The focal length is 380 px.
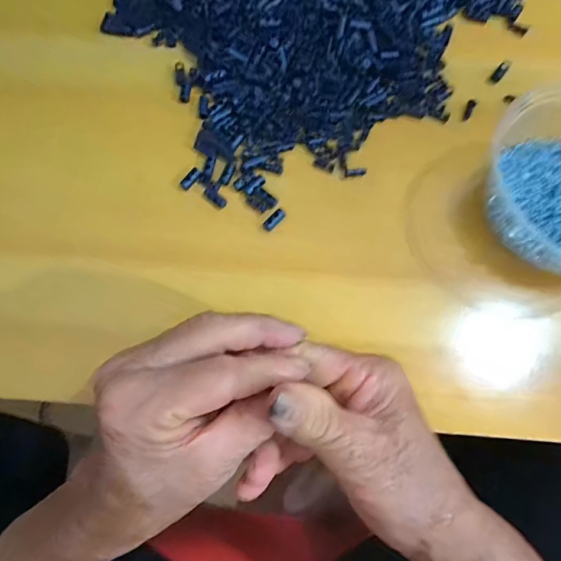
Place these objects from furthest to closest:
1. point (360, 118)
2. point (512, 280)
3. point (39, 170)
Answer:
point (39, 170) > point (360, 118) > point (512, 280)

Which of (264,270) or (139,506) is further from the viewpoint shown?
(264,270)

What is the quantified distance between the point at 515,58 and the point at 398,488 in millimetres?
354

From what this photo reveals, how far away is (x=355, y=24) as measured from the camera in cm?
31.5

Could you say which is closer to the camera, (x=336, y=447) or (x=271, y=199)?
(x=336, y=447)

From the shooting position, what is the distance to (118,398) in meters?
0.155

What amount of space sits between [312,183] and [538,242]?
0.516 feet

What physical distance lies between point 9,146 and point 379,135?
37.3cm

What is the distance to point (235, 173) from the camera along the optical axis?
29.3 centimetres

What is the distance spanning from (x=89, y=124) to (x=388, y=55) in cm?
40.0

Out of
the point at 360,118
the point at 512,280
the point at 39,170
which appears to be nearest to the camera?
the point at 512,280

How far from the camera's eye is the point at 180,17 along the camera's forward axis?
32.4cm

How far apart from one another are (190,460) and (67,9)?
21.00 inches

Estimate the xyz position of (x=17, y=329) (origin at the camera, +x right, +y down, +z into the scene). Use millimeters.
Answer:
(-368, 68, 532)

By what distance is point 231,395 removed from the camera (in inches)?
6.54

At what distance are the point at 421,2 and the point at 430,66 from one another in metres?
0.060

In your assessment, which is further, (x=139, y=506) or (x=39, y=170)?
(x=39, y=170)

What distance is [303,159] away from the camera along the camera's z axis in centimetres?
29.6

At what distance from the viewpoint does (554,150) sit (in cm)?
27.1

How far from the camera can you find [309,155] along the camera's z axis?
297 millimetres

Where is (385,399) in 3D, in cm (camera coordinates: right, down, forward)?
(5.0, 5.6, 18.1)

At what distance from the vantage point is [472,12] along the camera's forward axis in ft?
1.095

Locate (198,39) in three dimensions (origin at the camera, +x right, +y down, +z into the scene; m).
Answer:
(-0.069, -0.202, 0.319)
